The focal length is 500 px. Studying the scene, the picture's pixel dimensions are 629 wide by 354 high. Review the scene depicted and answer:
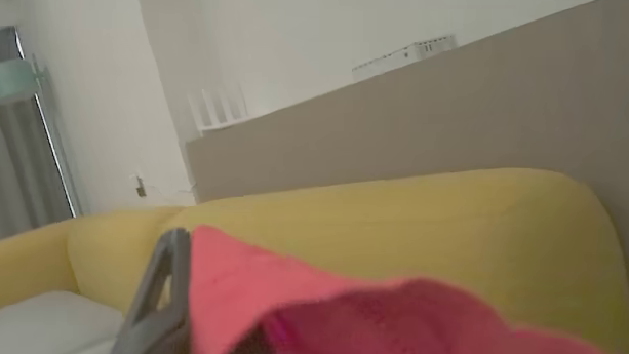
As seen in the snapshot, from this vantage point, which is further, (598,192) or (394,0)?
(394,0)

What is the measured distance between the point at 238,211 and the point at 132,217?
735 millimetres

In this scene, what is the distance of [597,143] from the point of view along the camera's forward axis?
885 mm

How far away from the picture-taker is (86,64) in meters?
2.395

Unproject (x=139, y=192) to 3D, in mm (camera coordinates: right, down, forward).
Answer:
(-834, 70, 2310)

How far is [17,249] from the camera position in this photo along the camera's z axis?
231.2 cm

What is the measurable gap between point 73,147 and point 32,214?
0.705 metres

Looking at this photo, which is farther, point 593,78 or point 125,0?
point 125,0

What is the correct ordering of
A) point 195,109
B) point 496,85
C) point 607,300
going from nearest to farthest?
point 607,300
point 496,85
point 195,109

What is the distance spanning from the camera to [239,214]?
1211 mm

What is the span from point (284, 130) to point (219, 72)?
73.3 centimetres

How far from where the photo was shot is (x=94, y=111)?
2472mm

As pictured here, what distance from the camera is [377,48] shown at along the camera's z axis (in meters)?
1.483

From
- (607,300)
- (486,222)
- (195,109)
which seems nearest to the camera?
(486,222)

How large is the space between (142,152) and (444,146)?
1476 mm

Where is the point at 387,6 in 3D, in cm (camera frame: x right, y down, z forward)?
(18.2, -44.8, 142.7)

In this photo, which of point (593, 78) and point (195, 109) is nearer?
point (593, 78)

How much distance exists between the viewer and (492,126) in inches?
39.33

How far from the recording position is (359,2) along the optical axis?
1.484 meters

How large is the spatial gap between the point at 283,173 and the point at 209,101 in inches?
23.90

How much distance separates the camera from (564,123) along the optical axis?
913mm

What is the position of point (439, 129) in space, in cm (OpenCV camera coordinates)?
(23.5, -9.1, 107.3)

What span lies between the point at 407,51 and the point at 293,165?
438 mm
